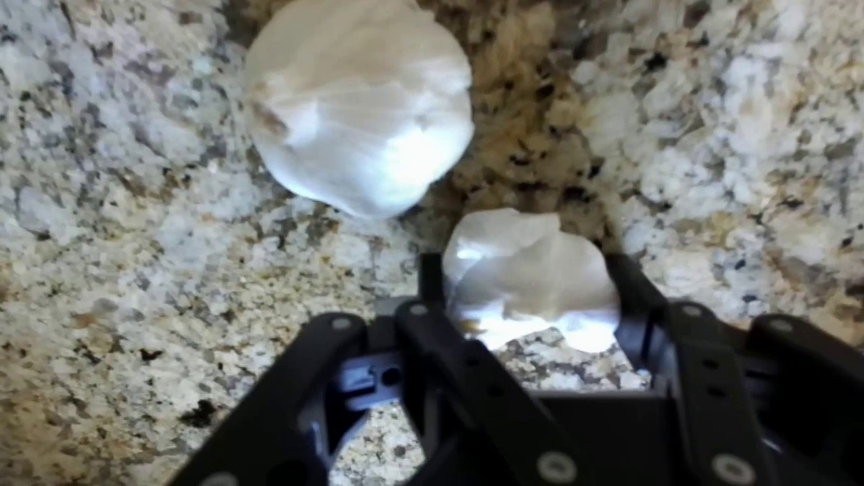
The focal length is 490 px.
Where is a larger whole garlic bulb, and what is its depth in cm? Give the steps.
Location: (360, 107)
Endpoints: (248, 110), (471, 110)
Span in pixels = 471 − 248 = 223 px
Physical span ≈ 5.3 cm
Distance = focal length × physical span / span in pixels = 490 × 5.3 / 223 = 11.6 cm
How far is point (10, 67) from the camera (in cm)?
15.6
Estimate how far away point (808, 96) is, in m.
0.141
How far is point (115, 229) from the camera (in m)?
0.178
